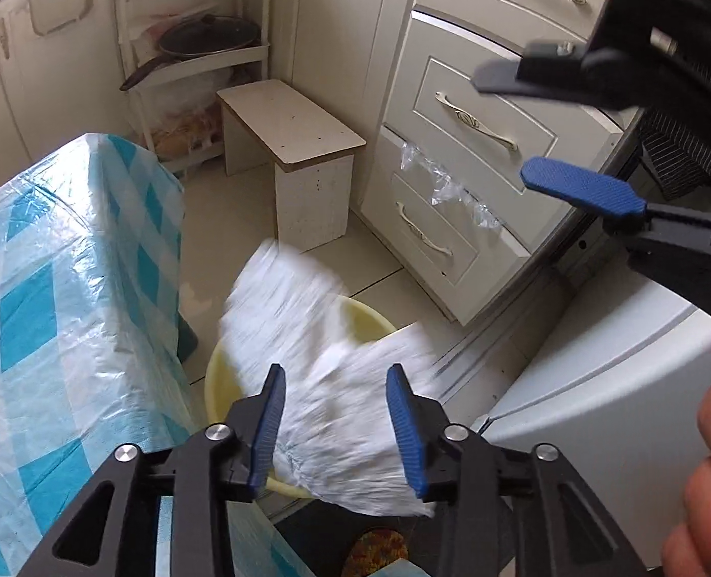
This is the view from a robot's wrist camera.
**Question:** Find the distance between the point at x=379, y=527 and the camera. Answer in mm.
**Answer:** 418 millimetres

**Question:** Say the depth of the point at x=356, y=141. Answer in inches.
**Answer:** 20.7 inches

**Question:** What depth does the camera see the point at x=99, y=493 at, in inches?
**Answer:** 1.7 inches

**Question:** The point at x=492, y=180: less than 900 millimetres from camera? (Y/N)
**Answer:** Y

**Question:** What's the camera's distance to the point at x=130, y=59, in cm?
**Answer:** 49.6 centimetres

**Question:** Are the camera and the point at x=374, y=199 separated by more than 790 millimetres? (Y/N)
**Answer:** N

